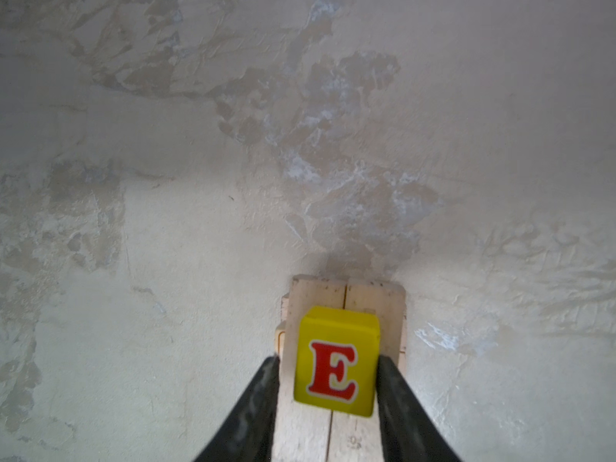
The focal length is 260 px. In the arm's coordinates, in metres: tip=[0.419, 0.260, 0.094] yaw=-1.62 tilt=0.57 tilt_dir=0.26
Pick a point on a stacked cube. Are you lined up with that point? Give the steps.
Stacked cube: pixel (336, 362)
Spot straight below the gripper: (325, 376)
Error right in the image ~ 0.004 m
Error up in the image ~ 0.005 m
Image right, in the arm's axes = (cos(yaw), sin(yaw)) = (cos(-1.62), sin(-1.62)) = (-0.049, -0.999)
Image up, in the arm's axes = (-sin(yaw), cos(yaw)) = (0.999, -0.049)
Move = error right * image right + error up * image up = 0.004 * (-0.049, -0.999) + 0.005 * (0.999, -0.049) = (0.005, -0.004) m
Target = tip + move = (0.419, 0.260) + (0.005, -0.004) = (0.424, 0.256) m
Length of the move = sqrt(0.005**2 + (-0.004)**2) = 0.006 m
Lined up (within 0.02 m)? 0.006 < 0.02, so yes
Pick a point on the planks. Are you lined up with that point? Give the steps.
Planks: pixel (310, 296)
Spot straight below the gripper: (325, 376)
Error right in the image ~ -0.010 m
Error up in the image ~ 0.024 m
Image right, in the arm's axes = (cos(yaw), sin(yaw)) = (cos(-1.62), sin(-1.62)) = (-0.049, -0.999)
Image up, in the arm's axes = (-sin(yaw), cos(yaw)) = (0.999, -0.049)
Move = error right * image right + error up * image up = -0.010 * (-0.049, -0.999) + 0.024 * (0.999, -0.049) = (0.024, 0.009) m
Target = tip + move = (0.419, 0.260) + (0.024, 0.009) = (0.443, 0.269) m
Length of the move = sqrt(0.024**2 + 0.009**2) = 0.026 m
Lined up (within 0.02 m)? 0.026 >= 0.02, so no
